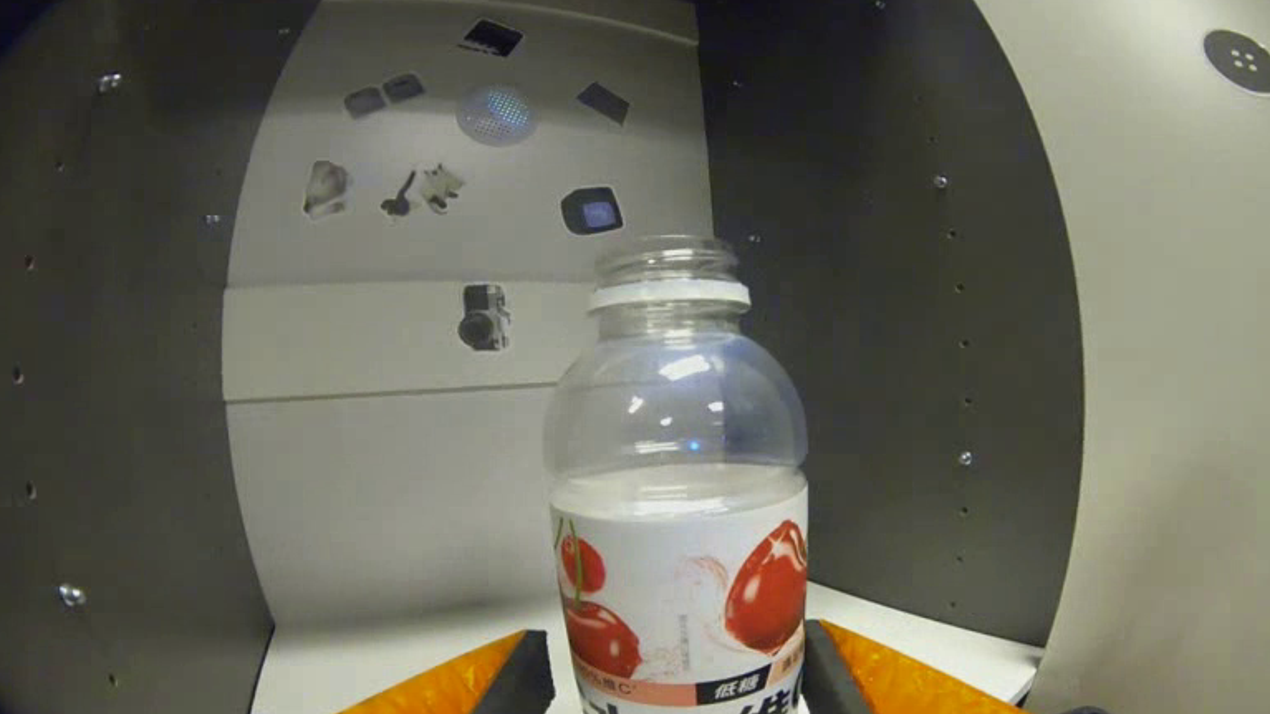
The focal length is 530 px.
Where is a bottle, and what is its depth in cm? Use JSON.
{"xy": [683, 570], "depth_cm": 10.1}
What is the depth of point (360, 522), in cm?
28.1
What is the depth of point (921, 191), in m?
0.246
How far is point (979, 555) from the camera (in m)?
0.230
